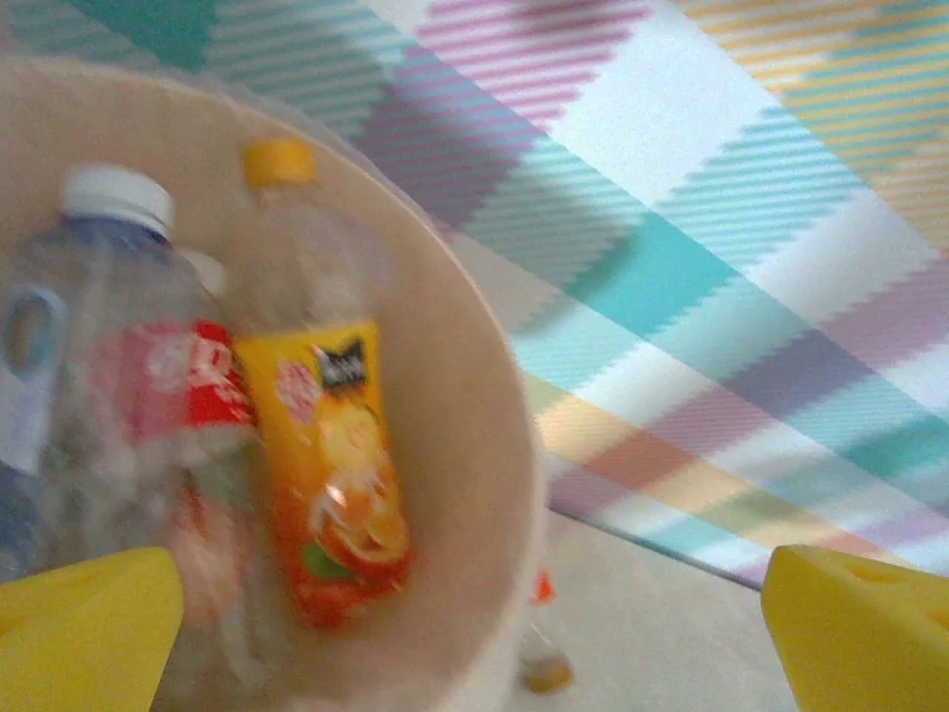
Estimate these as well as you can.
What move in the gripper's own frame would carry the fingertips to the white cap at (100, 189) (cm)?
12.2 cm to the left, then 3.9 cm up, then 12.8 cm forward
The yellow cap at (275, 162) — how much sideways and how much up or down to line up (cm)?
7.9 cm to the left, then 4.0 cm up
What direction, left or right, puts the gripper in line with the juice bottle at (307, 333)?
left
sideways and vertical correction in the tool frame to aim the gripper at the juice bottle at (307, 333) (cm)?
6.5 cm to the left, then 2.3 cm down
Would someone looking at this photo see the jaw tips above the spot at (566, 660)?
yes
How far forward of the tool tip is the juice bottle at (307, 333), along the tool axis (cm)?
about 15.1 cm
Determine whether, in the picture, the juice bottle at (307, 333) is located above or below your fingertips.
above
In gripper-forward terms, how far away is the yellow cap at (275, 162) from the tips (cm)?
about 18.2 cm
